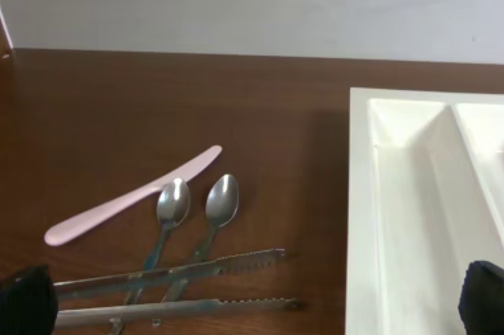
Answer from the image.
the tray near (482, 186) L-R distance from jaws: right: 15.5 centimetres
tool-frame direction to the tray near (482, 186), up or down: down
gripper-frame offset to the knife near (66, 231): left: 15.6 centimetres / down: 14.9 centimetres / forward: 20.4 centimetres
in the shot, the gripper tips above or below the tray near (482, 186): below
